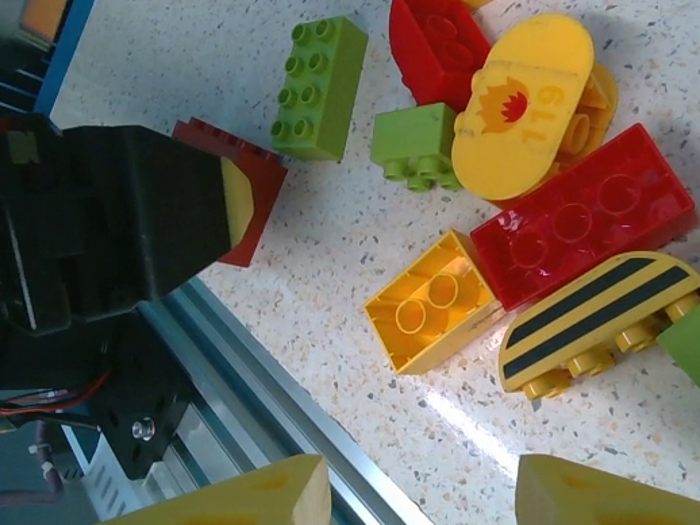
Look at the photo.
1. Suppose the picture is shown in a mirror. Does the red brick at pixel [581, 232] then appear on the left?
Yes.
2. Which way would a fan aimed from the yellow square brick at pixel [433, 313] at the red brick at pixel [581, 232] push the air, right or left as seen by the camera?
Right.
